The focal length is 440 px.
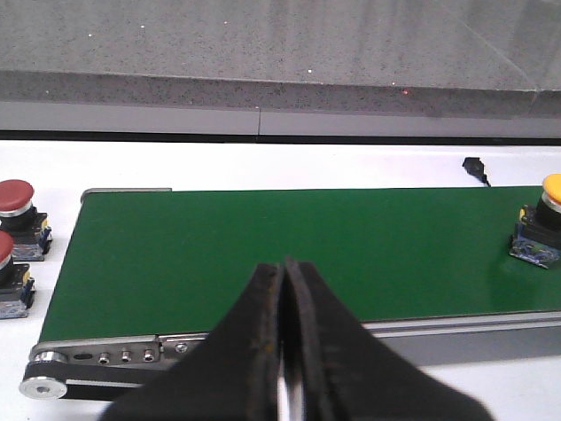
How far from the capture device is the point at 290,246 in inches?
14.73

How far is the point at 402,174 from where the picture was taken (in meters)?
0.58

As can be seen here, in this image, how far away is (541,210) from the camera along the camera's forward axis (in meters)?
0.37

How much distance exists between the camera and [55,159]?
0.54 metres

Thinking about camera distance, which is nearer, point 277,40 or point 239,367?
point 239,367

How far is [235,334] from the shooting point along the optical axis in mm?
76

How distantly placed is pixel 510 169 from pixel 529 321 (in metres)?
0.32

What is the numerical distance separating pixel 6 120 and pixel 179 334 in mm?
417

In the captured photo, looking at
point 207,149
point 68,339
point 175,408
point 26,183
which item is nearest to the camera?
point 175,408

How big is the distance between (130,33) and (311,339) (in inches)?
24.75

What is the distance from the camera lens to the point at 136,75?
51.8 centimetres

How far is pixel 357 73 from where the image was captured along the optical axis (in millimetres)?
581

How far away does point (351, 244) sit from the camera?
1.252ft

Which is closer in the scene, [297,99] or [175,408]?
[175,408]

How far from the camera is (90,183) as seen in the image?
0.51 meters

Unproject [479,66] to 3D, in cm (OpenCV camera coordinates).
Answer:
(29.0, -20.9, 63.3)

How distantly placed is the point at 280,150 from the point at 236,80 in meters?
0.11

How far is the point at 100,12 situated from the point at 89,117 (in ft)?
0.65

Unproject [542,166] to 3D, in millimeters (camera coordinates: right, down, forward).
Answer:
(374, -63, 626)

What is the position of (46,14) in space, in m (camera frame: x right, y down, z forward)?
(-0.337, -0.282, 0.624)

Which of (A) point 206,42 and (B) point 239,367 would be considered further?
(A) point 206,42

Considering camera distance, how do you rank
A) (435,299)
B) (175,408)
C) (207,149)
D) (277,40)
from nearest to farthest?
1. (175,408)
2. (435,299)
3. (207,149)
4. (277,40)

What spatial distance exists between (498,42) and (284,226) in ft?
1.83
